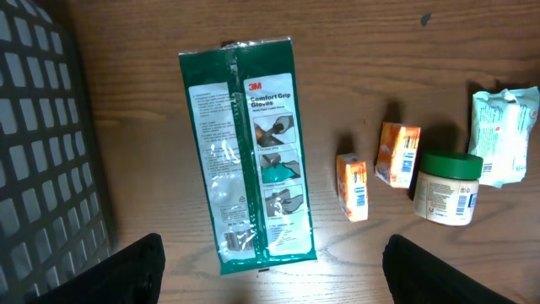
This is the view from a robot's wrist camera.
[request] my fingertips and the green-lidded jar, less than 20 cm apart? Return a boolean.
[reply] false
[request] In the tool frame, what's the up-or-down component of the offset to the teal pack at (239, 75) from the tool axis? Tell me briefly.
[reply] Looks like 0.8 cm up.
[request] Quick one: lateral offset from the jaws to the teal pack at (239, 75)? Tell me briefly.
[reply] Just about 4.0 cm left.
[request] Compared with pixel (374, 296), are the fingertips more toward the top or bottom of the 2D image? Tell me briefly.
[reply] The fingertips are closer to the top edge than pixel (374, 296).
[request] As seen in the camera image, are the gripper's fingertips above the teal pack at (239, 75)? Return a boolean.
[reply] False.
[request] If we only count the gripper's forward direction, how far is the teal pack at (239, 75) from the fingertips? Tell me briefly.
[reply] 27.3 cm from the fingertips.
